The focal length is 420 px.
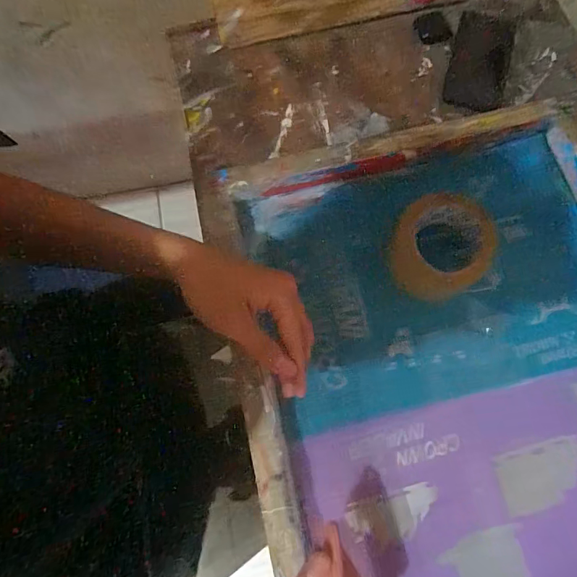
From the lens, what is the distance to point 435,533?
1.263 feet

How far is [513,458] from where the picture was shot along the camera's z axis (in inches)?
15.51

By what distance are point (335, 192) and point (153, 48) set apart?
0.558 m

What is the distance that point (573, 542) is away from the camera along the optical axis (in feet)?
1.192

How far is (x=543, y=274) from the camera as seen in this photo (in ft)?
1.433

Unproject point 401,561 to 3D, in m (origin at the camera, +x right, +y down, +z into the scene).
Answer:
(0.106, 0.249, 0.381)

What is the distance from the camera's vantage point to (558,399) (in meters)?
0.405

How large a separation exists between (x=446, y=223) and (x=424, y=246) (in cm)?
3.6

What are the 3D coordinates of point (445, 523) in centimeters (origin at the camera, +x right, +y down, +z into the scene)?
(15.0, 22.0, 38.7)

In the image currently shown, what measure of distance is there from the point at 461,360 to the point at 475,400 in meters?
0.041

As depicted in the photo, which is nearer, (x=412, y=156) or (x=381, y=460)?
(x=381, y=460)

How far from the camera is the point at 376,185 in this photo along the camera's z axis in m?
0.473

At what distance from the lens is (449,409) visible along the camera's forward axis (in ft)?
1.353

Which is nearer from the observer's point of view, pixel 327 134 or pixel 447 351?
pixel 447 351

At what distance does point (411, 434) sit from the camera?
408 mm

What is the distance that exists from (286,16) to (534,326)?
1.727ft

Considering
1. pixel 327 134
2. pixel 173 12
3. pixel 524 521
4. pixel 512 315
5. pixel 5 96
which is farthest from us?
pixel 5 96

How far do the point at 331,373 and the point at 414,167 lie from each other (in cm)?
24.9

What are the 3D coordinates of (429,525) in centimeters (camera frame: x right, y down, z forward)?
(13.5, 22.1, 38.8)

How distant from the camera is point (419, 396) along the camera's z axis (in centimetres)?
41.9

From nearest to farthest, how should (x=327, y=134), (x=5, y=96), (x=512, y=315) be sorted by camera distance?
(x=512, y=315) → (x=327, y=134) → (x=5, y=96)

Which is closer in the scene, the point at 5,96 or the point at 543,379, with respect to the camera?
the point at 543,379

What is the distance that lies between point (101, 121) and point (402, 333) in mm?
812
